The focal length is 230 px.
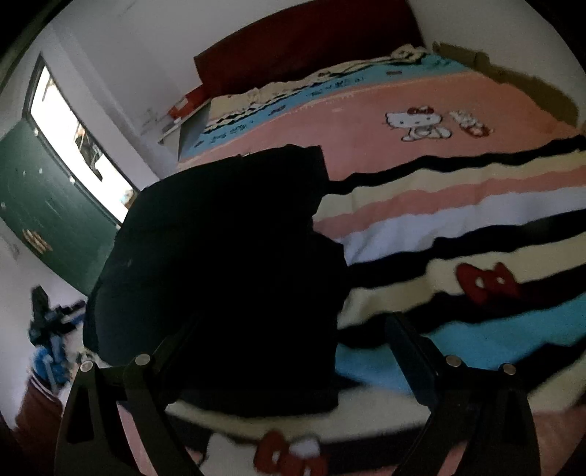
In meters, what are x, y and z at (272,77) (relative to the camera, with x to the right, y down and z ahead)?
(-0.165, -1.091, 1.116)

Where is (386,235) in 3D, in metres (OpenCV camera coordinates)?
(0.112, -0.018, 0.271)

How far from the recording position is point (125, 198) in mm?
2323

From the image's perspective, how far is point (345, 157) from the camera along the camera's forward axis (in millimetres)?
424

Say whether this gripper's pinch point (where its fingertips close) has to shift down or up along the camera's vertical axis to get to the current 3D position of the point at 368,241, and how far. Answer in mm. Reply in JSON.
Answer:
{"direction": "up", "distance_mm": 47}

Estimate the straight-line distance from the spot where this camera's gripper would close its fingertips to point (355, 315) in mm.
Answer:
115

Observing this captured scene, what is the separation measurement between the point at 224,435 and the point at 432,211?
1.208 feet

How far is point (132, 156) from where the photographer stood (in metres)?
1.046

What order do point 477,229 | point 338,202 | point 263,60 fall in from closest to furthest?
point 477,229, point 338,202, point 263,60

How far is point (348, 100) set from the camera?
633 millimetres

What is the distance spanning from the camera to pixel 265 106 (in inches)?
37.79

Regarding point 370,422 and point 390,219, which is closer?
point 370,422

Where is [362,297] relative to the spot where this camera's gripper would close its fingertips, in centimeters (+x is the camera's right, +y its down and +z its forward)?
(6.9, 1.6, 10.8)

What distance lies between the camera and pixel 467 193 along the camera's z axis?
9.80 inches

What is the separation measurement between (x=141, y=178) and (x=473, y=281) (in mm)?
1672

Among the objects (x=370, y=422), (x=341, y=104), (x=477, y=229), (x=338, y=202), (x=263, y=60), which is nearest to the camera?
(x=370, y=422)

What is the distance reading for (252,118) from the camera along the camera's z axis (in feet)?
3.099

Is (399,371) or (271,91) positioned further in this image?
(271,91)

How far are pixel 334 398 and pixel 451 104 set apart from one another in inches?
26.99

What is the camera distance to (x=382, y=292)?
230 millimetres

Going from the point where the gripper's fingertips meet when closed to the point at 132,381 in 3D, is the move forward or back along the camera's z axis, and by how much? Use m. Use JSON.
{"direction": "back", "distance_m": 0.077}

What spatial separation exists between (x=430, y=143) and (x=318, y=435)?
1.584 ft

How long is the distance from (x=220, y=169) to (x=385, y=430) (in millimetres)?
299

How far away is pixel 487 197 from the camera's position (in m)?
0.227

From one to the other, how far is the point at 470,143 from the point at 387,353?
41.4cm

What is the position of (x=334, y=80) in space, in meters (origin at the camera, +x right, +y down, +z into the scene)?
(0.170, -0.806, 0.842)

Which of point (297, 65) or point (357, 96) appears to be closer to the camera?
point (357, 96)
